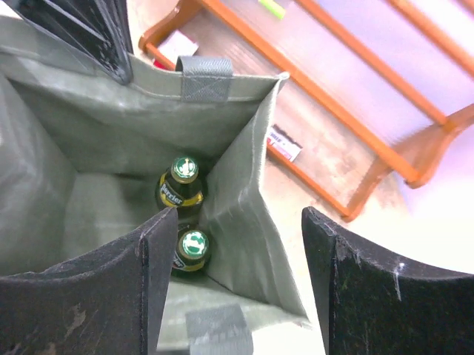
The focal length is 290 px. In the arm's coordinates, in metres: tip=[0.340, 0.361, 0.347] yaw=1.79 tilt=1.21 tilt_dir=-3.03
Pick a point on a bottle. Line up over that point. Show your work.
Bottle: pixel (178, 190)
Spot straight below the gripper: (200, 240)
Error right in the picture: about -0.021 m
Error up in the picture: about 0.060 m
Picture right, in the arm's axes = (cos(yaw), sin(yaw)) = (cos(1.79), sin(1.79)) = (-0.217, 0.976)
Picture up, in the arm's axes = (-sin(yaw), cos(yaw)) = (-0.976, -0.217)
Move = error right * picture right + error up * picture up = -0.021 * (-0.217, 0.976) + 0.060 * (-0.976, -0.217) = (-0.054, -0.034) m
New position = tip + move = (0.340, 0.361) + (-0.054, -0.034) = (0.286, 0.327) m
Length of the move = sqrt((-0.054)^2 + (-0.034)^2) = 0.064 m
Lined up before moving (within 0.02 m)? 0.064 >= 0.02, so no
